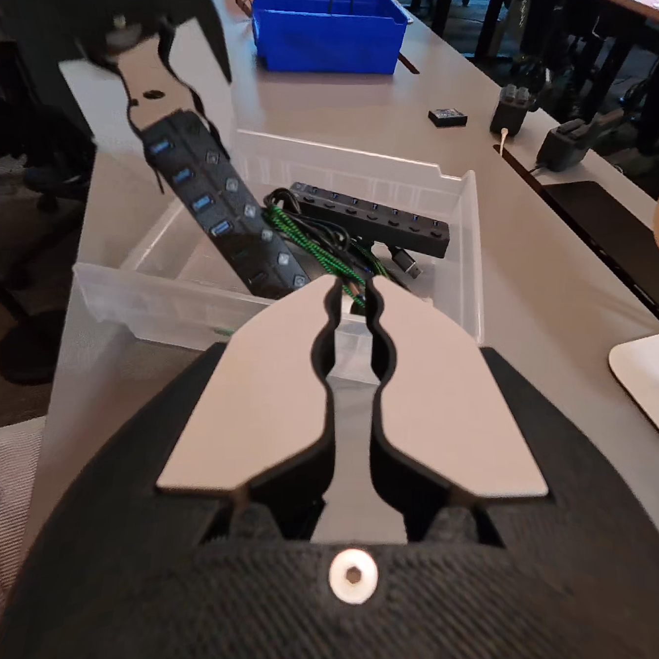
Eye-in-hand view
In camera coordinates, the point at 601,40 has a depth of 75 inches.
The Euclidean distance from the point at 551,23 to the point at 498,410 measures 97 inches.
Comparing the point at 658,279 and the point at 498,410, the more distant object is the point at 658,279.
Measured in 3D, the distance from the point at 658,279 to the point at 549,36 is 80 inches.
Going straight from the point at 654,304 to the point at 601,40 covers 94 inches.
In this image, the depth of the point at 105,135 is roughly 9 inches.
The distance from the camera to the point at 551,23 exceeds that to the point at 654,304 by 51 inches.
